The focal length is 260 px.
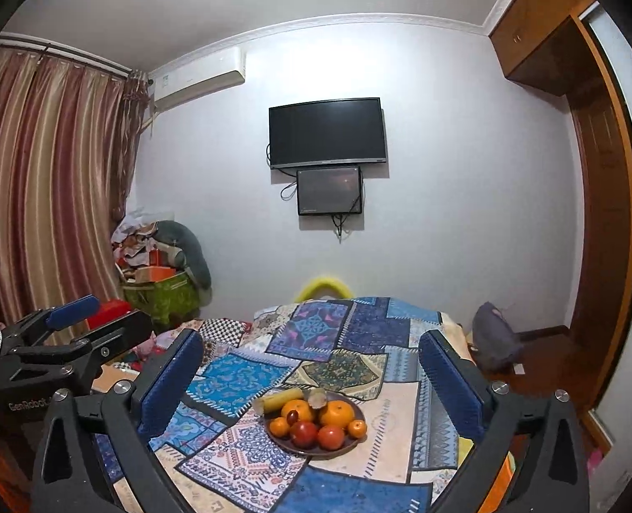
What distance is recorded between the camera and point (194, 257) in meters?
1.698

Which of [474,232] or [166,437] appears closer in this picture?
[166,437]

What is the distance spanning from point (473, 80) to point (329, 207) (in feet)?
4.737

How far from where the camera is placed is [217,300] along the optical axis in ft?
6.135

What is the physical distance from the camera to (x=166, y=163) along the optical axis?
5.843ft

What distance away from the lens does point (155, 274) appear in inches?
56.25

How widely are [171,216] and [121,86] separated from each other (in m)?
1.334

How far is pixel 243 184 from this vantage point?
1.689 metres

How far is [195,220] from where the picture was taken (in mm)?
1797

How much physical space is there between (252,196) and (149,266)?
2.768 ft

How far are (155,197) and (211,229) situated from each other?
2.186 feet

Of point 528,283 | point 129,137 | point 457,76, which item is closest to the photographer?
point 457,76

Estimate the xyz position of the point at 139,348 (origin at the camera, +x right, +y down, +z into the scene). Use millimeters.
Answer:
(-794, 412, 910)

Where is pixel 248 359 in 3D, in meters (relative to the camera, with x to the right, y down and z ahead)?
(-0.201, 0.309, 0.709)

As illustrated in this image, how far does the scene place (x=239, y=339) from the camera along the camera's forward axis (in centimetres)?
108.5

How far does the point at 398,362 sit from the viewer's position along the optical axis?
624mm

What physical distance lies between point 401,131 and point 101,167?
7.210ft

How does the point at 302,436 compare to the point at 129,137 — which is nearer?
the point at 302,436

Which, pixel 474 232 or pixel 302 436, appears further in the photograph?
pixel 474 232

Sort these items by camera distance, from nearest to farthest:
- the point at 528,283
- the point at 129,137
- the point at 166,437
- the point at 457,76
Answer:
the point at 166,437 < the point at 457,76 < the point at 528,283 < the point at 129,137

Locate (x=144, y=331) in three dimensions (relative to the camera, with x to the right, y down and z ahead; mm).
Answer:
(-104, 45, 126)

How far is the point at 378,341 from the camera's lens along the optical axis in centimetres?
71.6

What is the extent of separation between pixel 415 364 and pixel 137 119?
2.628 m
